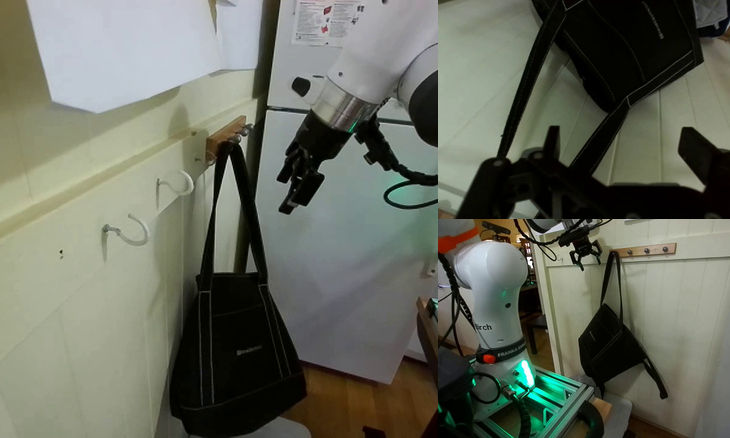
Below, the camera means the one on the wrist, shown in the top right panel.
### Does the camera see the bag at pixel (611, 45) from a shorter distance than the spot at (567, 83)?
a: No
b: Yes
b

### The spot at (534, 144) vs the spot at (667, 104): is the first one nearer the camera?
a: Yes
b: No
a

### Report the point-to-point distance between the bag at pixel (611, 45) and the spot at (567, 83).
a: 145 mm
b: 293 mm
a

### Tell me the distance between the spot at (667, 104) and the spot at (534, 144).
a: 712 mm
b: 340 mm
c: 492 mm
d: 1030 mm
b

